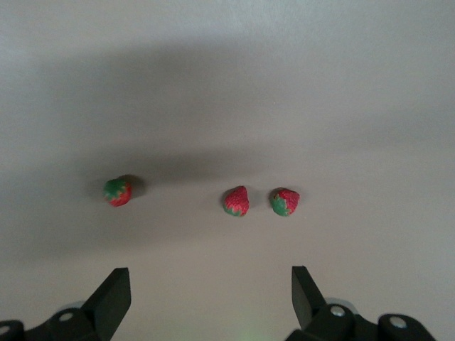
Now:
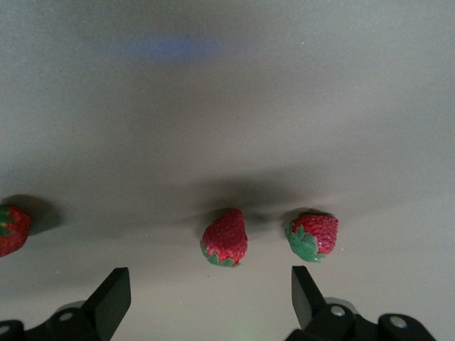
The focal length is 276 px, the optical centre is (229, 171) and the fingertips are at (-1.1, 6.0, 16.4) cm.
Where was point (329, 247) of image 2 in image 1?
[293, 206]
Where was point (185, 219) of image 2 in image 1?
[215, 192]
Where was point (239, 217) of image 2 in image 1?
[245, 189]
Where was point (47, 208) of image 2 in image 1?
[141, 182]
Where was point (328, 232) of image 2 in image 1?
[292, 198]
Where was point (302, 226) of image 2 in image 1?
[278, 194]
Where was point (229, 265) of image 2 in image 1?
[239, 215]
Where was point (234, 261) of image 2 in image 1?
[241, 212]
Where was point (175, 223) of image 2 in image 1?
[209, 194]
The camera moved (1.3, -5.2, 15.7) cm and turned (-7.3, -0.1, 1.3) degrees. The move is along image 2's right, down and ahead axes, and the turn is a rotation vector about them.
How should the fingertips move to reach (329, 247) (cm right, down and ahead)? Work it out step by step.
In image 1: (293, 206)
Lens distortion: small
Without the rotation = (293, 206) rotated by (7.3, 0.1, -1.3) degrees = (293, 169)
Disparity in y = 169 − 247 = -78 px
Pixels from centre = 169 − 171 = -2 px
Depth = (focal length × move down − pixels from centre × move ahead) ÷ disparity = (276 × (-5.2) − (-2) × 15.7) ÷ (-78) = (-1435.2 − (-31.4)) ÷ (-78) = -1403.8 ÷ (-78) = 18.0 cm
Right of the camera = (x − centre x) × depth ÷ focal length = (329 − 229) × 18.0 ÷ 276 = 6.5 cm
Down from the camera = (y − centre y) × depth ÷ focal length = (247 − 171) × 18.0 ÷ 276 = 5.0 cm
Offset = (right, down, depth) − fingertips = (6.5, 5.0, 18.0) − (-1.1, 6.0, 16.4) = (7.6, -1.0, 1.6) cm
Would closing now pinch that exact spot? no
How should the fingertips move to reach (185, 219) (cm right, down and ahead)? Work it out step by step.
In image 1: (215, 192)
Lens distortion: small
Without the rotation = (215, 192) rotated by (7.3, 0.1, -1.3) degrees = (216, 157)
Disparity in y = 157 − 219 = -62 px
Pixels from centre = 157 − 171 = -14 px
Depth = (focal length × move down − pixels from centre × move ahead) ÷ disparity = (276 × (-5.2) − (-14) × 15.7) ÷ (-62) = (-1435.2 − (-219.8)) ÷ (-62) = -1215.4 ÷ (-62) = 19.6 cm
Right of the camera = (x − centre x) × depth ÷ focal length = (185 − 229) × 19.6 ÷ 276 = -3.1 cm
Down from the camera = (y − centre y) × depth ÷ focal length = (219 − 171) × 19.6 ÷ 276 = 3.4 cm
Offset = (right, down, depth) − fingertips = (-3.1, 3.4, 19.6) − (-1.1, 6.0, 16.4) = (-2.0, -2.6, 3.2) cm
Would closing now pinch that exact spot? no
